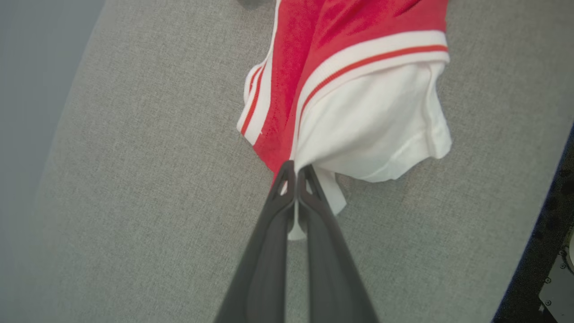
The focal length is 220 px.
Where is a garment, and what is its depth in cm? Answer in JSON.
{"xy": [377, 53], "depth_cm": 10.8}
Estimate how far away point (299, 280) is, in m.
0.164
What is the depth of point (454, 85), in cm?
15.2
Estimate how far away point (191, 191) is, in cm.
18.5
